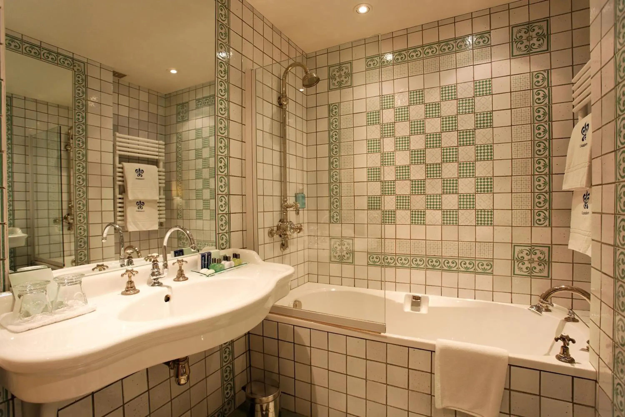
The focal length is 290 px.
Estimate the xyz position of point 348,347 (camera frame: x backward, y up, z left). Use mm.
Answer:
(-1526, -730, -188)

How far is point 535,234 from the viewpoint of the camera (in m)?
1.92

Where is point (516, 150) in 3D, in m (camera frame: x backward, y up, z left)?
(-1.95, 0.39, -1.37)

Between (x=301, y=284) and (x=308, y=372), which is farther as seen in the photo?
(x=301, y=284)

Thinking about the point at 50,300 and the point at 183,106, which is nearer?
the point at 50,300

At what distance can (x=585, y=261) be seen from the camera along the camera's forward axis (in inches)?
71.1

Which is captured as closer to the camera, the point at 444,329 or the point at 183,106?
the point at 183,106

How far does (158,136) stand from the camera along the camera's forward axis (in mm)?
1423

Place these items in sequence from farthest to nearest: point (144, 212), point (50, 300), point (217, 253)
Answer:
point (217, 253)
point (144, 212)
point (50, 300)

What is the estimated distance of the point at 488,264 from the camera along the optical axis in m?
2.04

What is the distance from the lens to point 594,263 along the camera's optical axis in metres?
1.15

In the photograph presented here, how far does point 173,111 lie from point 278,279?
3.25ft

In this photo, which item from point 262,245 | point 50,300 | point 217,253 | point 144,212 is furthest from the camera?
point 262,245

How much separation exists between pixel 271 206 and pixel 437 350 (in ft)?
4.22

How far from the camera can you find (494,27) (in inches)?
78.4

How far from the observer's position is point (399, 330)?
205cm

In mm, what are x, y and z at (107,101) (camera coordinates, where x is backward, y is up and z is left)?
(-1206, 442, 850)

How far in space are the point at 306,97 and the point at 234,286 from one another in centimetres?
141

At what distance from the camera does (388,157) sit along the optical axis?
2.26 m

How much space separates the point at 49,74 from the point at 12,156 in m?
0.33

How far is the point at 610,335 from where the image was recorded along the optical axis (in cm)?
103

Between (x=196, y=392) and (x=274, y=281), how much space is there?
2.64 feet

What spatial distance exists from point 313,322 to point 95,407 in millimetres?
989
